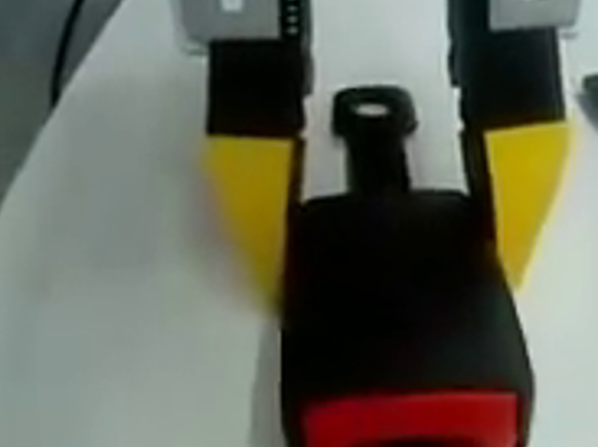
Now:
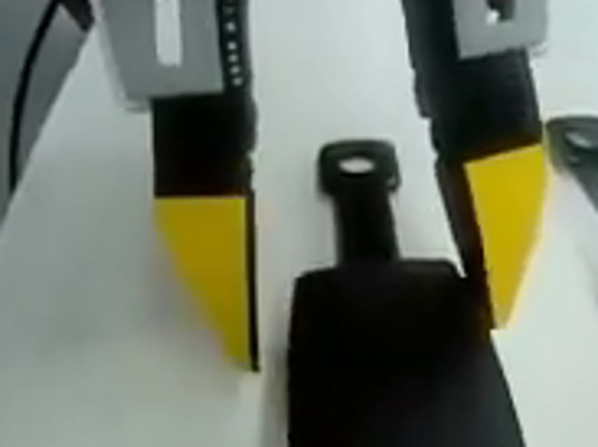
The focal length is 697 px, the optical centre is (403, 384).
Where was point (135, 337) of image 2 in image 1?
[158, 258]
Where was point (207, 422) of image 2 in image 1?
[222, 350]
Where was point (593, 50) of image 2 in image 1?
out of view
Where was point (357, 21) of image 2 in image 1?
out of view
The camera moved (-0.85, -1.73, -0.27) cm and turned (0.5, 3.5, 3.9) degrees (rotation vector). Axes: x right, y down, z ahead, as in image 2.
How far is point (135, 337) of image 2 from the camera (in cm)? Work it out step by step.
Match in image 1: (158, 258)
Lens distortion: too large to triangulate
Estimated depth ≈ 20.1 cm
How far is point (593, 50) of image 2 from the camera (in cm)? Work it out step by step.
Match in image 1: out of view, so can't triangulate
Estimated depth ≈ 30.9 cm
